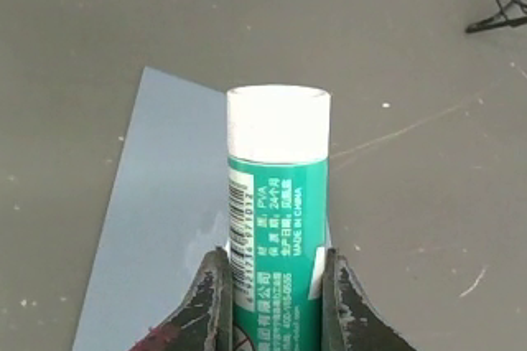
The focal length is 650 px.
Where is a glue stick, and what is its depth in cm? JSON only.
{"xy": [275, 121], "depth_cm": 11.5}
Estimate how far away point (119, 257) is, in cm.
39.8
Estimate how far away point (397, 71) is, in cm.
51.4
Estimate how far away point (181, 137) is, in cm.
41.8
